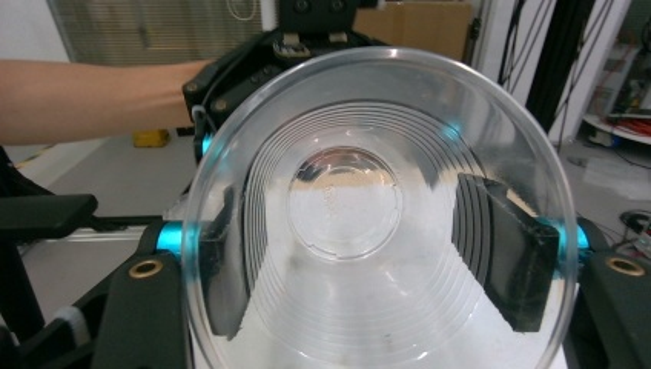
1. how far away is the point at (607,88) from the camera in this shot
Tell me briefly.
Estimated at 2.29m.
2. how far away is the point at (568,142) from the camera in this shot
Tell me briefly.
Estimated at 2.27m.
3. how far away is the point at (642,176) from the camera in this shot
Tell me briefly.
Estimated at 1.93m.
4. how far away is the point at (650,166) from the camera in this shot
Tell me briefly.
Estimated at 2.02m.
